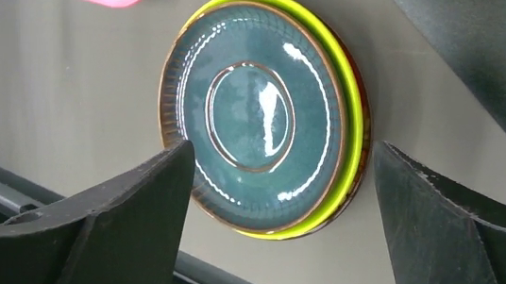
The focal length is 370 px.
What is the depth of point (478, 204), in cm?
8.5
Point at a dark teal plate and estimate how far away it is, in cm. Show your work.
Pixel: (251, 90)
Edge pixels: (200, 15), (307, 215)
Size in the image = √((307 - 200)² + (215 - 15)²) = 227 px
Physical size ≈ 13.7 cm
Distance = focal length · physical size / size in the image = 370 · 13.7 / 227 = 22.3 cm
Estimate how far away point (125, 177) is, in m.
0.100
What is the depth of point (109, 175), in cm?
35.5
